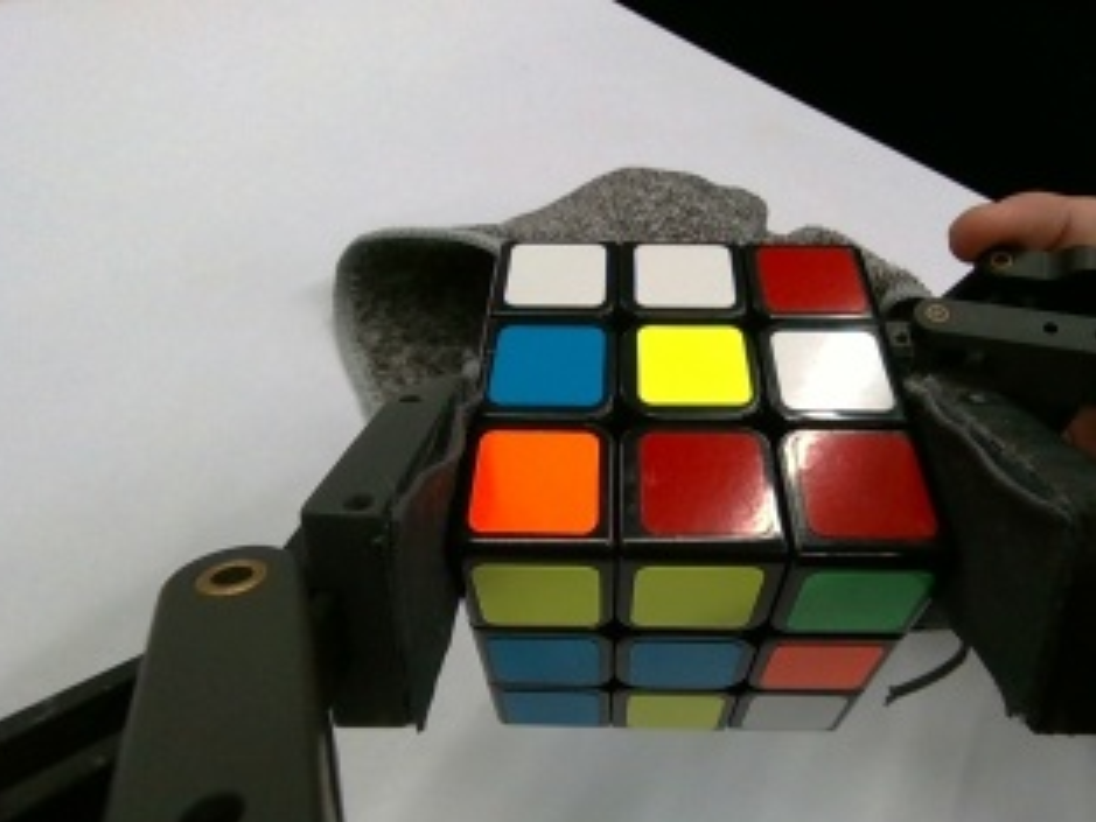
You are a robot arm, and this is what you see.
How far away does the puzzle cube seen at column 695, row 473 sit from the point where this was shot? 90 millimetres
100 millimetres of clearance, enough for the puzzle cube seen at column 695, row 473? yes
